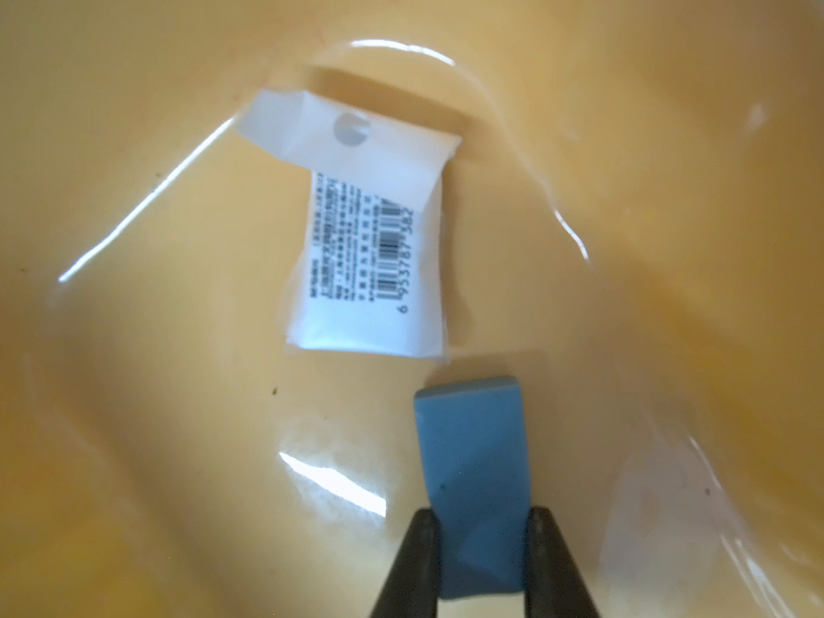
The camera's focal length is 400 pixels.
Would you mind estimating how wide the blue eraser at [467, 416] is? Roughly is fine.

Around 2 cm, I'd say.

